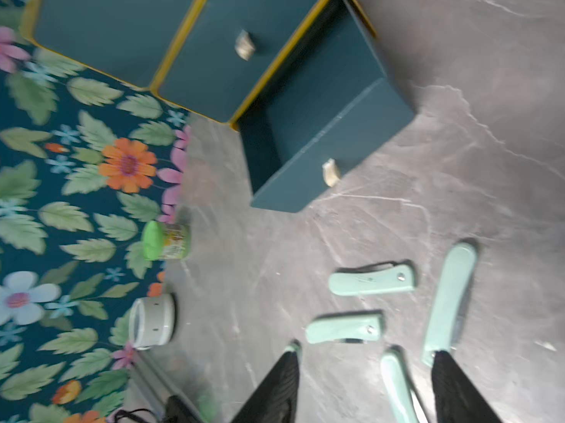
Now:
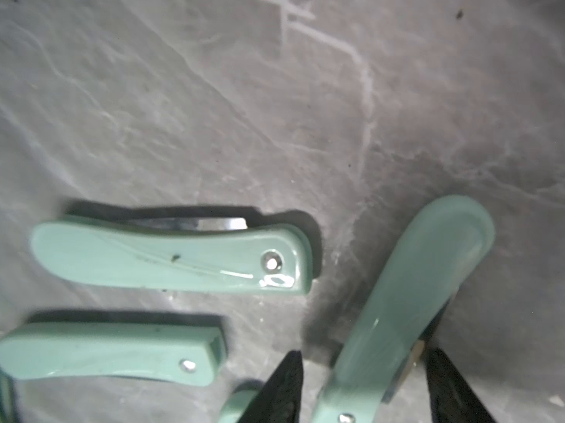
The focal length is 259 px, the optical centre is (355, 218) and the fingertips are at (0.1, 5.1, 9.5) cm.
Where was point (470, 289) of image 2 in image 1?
[480, 283]
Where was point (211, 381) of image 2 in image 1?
[378, 338]
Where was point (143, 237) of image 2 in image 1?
[361, 273]
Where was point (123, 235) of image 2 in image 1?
[355, 274]
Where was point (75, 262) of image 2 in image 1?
[340, 286]
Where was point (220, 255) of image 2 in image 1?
[384, 276]
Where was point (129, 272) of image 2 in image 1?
[356, 287]
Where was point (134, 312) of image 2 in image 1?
[351, 311]
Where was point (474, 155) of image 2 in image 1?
[466, 229]
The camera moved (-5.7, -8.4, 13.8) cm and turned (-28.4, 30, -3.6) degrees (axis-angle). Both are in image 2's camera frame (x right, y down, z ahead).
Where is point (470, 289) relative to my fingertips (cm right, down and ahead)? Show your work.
In image 1: (480, 283)
Lens distortion: small
Corrected for the turn = (480, 283) rotated by (28.4, -30, 3.6) degrees = (333, 152)
Disparity in x = 333 − 470 = -137 px
Pixels from centre = 333 − 355 = -22 px
Depth = (focal length × move right − pixels from centre × move ahead) ÷ disparity = (259 × (-5.7) − (-22) × 13.8) ÷ (-137) = (-1476.3 − (-303.6)) ÷ (-137) = -1172.7 ÷ (-137) = 8.6 cm
Right of the camera ≈ 3.8 cm
Down from the camera ≈ 2.2 cm
Offset = (right, down, depth) − fingertips = (3.8, 2.2, 8.6) − (0.1, 5.1, 9.5) = (3.7, -2.9, -0.9) cm
Between the fingers? no
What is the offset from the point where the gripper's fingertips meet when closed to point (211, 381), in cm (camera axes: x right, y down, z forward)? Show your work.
In image 1: (378, 338)
Lens distortion: small
Corrected for the turn = (378, 338) rotated by (28.4, -30, 3.6) degrees = (233, 201)
Disparity in y = 201 − 381 = -180 px
Pixels from centre = 201 − 218 = -17 px
Depth = (focal length × move down − pixels from centre × move ahead) ÷ disparity = (259 × (-8.4) − (-17) × 13.8) ÷ (-180) = (-2175.6 − (-234.6)) ÷ (-180) = -1941 ÷ (-180) = 10.8 cm
Right of the camera ≈ -6.1 cm
Down from the camera ≈ 6.4 cm
Offset = (right, down, depth) − fingertips = (-6.1, 6.4, 10.8) − (0.1, 5.1, 9.5) = (-6.2, 1.3, 1.3) cm
Between the fingers? no
